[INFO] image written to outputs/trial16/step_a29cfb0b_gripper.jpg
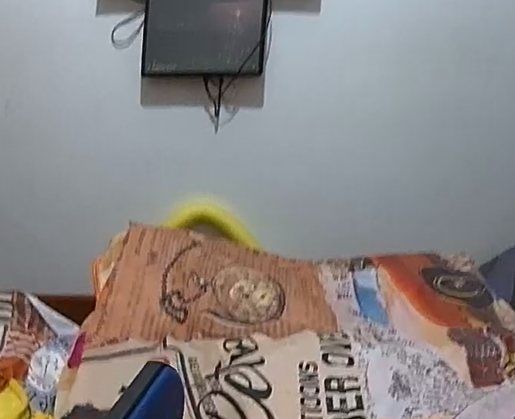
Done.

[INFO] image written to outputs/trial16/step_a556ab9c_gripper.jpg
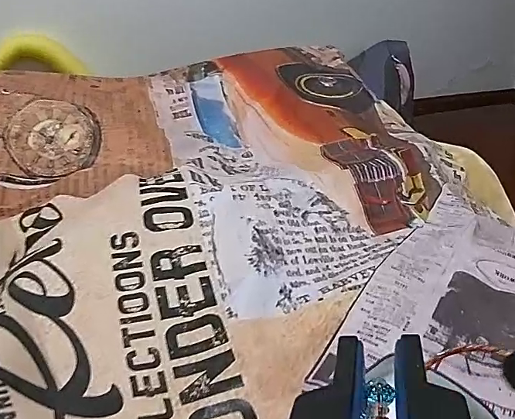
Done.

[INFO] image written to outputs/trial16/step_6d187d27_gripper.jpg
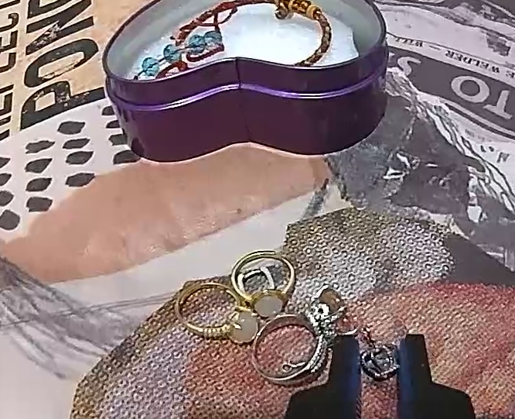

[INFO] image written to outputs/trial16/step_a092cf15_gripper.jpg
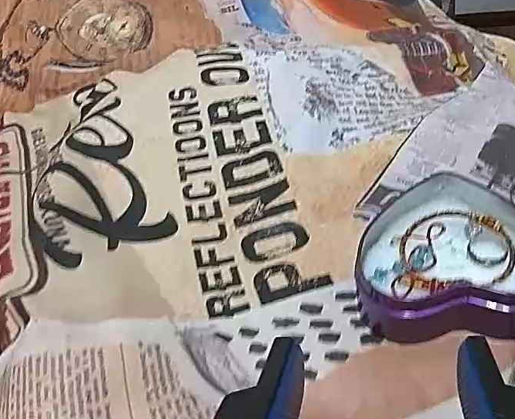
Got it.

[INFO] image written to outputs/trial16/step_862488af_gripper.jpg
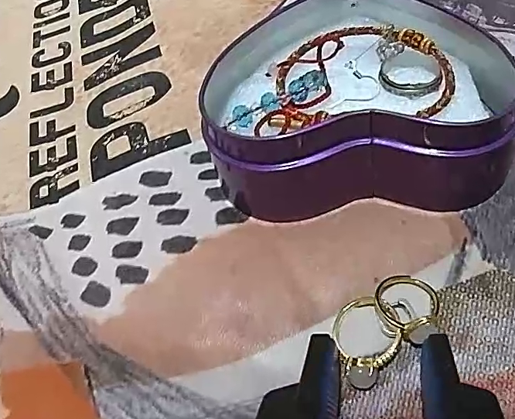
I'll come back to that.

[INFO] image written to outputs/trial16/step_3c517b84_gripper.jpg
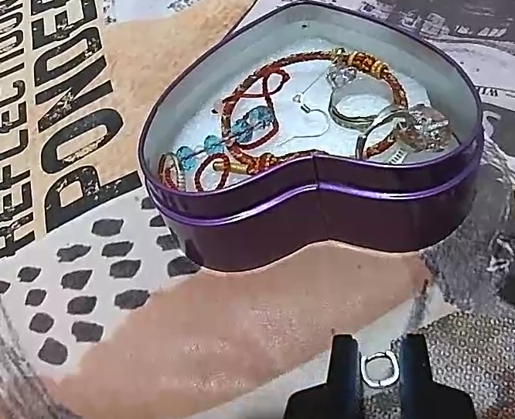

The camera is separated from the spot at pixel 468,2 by 0.7 feet.
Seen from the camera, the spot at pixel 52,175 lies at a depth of 0.6 feet.
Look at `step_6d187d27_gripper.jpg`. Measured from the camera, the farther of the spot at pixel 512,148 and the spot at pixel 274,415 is the spot at pixel 512,148.
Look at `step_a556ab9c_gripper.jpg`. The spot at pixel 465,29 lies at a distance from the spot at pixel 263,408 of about 6.2 feet.
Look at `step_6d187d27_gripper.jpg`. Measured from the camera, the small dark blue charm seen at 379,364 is 0.4 feet away.
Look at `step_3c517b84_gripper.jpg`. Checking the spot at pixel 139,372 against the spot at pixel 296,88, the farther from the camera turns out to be the spot at pixel 296,88.
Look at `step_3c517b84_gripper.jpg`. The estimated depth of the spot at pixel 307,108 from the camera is 0.5 feet.
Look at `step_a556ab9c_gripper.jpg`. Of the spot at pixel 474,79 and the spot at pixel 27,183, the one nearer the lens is the spot at pixel 27,183.
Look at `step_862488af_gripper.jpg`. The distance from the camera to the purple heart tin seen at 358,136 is 0.4 feet.
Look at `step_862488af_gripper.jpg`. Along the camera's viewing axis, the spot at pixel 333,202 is 0.5 feet out.
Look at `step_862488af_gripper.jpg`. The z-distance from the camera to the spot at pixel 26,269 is 0.5 feet.
